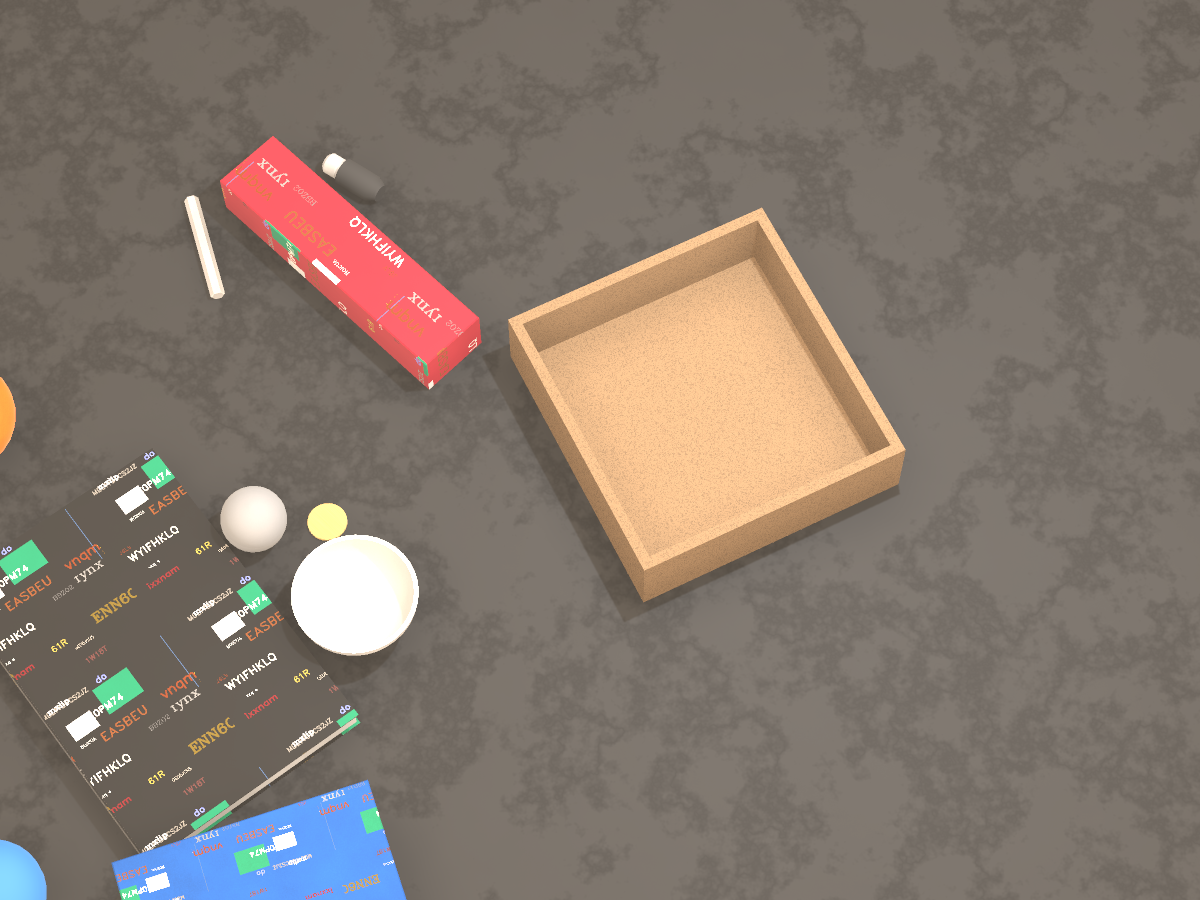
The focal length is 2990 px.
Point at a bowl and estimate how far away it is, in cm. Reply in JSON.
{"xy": [355, 594], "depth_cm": 192.7}
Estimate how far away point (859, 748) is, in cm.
188.6
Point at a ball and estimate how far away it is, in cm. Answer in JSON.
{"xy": [253, 519], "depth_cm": 190.9}
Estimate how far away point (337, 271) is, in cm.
198.7
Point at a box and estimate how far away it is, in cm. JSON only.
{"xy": [351, 262], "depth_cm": 199.0}
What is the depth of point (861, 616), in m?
1.92
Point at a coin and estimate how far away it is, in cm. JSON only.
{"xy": [327, 521], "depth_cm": 195.0}
